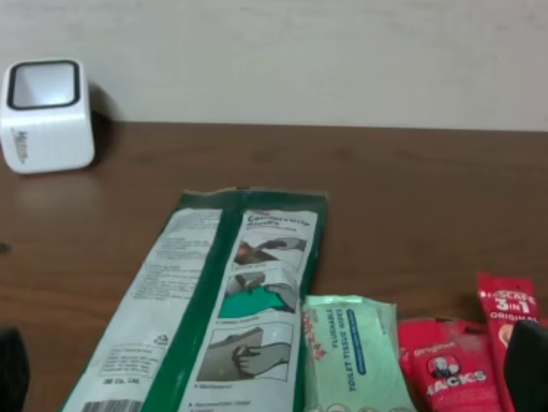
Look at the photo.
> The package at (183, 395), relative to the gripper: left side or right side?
Left
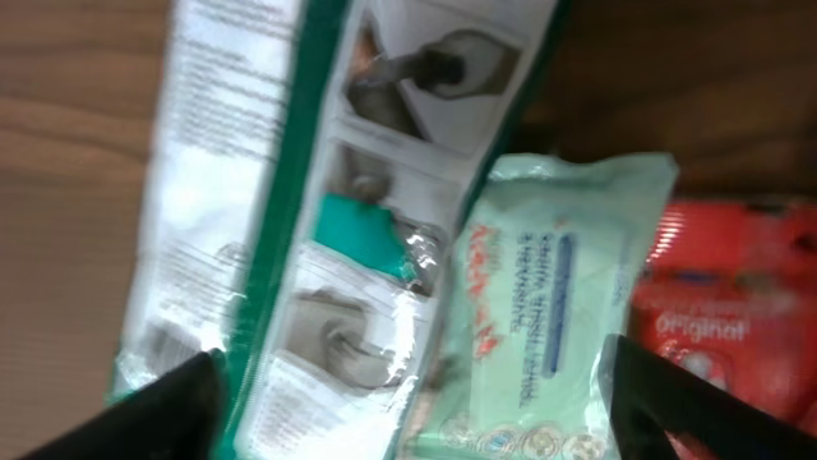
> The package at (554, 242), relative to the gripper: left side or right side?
Right
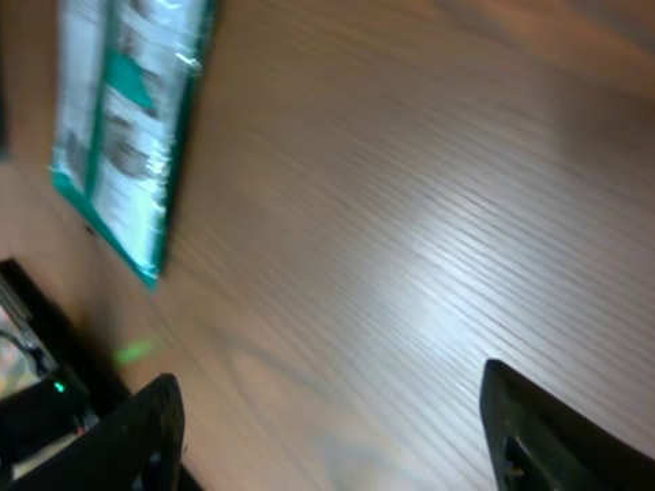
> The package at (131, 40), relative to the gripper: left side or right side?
Left
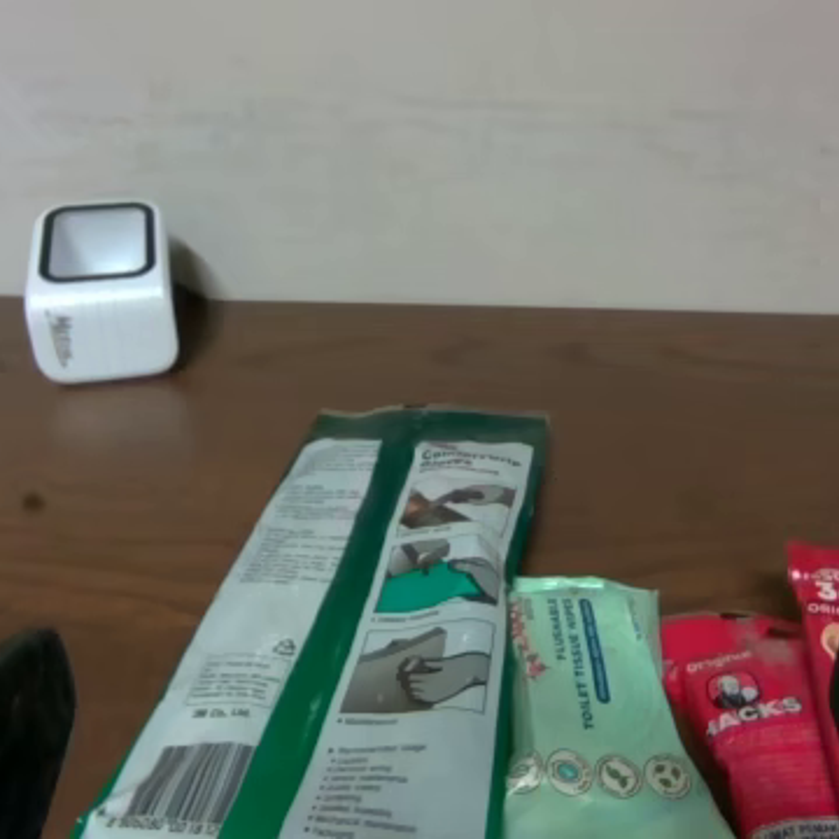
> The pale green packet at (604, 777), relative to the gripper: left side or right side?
Right
